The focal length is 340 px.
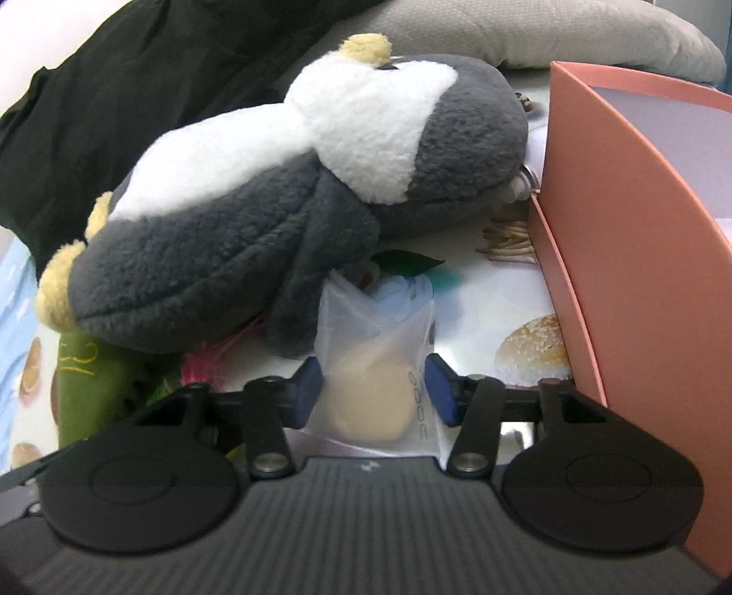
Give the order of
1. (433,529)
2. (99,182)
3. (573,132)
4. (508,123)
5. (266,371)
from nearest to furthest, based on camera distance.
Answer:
(433,529)
(573,132)
(508,123)
(266,371)
(99,182)

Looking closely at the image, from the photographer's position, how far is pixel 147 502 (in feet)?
0.126

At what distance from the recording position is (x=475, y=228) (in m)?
0.223

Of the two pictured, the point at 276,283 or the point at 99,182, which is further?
the point at 99,182

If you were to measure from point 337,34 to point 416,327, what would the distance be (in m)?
0.273

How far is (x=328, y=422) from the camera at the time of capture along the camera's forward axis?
140 millimetres

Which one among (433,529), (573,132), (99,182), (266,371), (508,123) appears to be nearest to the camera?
(433,529)

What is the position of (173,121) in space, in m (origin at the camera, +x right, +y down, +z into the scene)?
(-0.175, -0.143, 0.238)

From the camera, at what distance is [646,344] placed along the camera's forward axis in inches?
3.44

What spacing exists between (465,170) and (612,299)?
9.0cm

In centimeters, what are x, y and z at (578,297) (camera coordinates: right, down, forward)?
(10.2, 0.7, 14.5)

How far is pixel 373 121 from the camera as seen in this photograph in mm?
146

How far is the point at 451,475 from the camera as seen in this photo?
55 millimetres

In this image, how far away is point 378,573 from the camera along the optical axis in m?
0.033

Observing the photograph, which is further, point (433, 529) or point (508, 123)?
point (508, 123)

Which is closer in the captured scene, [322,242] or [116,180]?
[322,242]

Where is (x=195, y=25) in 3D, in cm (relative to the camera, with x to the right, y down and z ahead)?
(-16.2, -23.8, 21.3)

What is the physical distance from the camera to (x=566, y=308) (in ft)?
0.517

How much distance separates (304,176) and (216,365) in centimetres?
12.2

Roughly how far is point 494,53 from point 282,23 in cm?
23.1

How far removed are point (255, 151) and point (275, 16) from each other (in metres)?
0.182

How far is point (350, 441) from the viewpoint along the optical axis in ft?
0.445

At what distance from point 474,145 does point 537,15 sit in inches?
11.76
